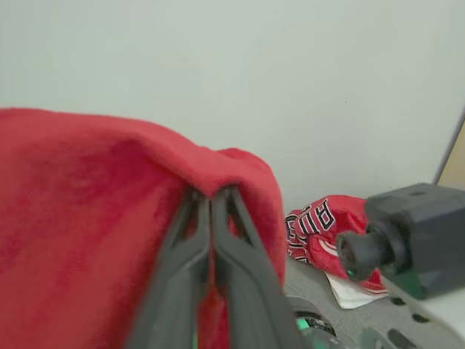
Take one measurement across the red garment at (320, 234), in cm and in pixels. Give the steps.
Physical size ≈ 12.7 cm
Opposite edges: (310, 264), (335, 195)
Apparent size = √((335 - 310)² + (264 - 195)²) = 73 px
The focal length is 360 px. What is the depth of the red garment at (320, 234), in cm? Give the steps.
Distance = focal length × physical size / apparent size = 360 × 12.7 / 73 = 62.6 cm
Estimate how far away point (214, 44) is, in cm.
72.9
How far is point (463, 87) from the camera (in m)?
1.490
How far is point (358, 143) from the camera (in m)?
1.183
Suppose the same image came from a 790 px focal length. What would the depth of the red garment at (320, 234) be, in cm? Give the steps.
Distance = focal length × physical size / apparent size = 790 × 12.7 / 73 = 137.4 cm
